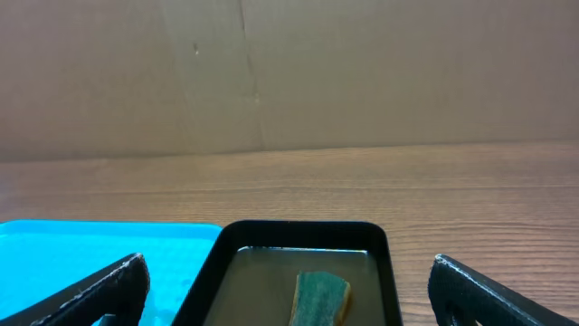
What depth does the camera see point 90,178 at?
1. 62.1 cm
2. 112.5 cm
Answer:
1
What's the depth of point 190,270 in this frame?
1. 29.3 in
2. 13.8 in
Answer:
2
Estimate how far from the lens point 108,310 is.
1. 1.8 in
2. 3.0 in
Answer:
2
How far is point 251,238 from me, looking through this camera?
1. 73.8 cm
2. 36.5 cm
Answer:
2
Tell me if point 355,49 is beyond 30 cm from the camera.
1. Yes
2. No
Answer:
1
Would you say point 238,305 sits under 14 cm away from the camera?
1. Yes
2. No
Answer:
2
